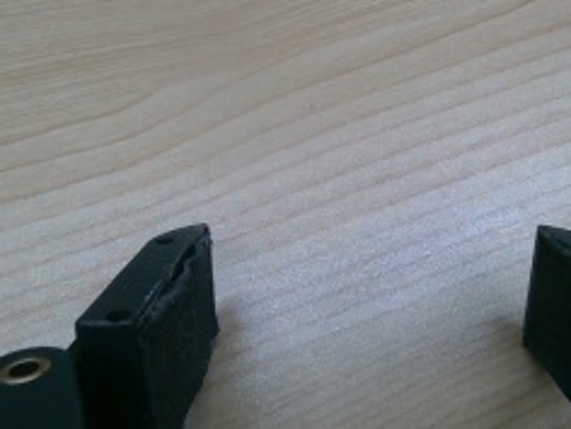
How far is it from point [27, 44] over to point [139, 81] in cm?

4 cm.

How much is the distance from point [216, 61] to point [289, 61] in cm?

2 cm.

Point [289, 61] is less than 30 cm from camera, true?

Yep.

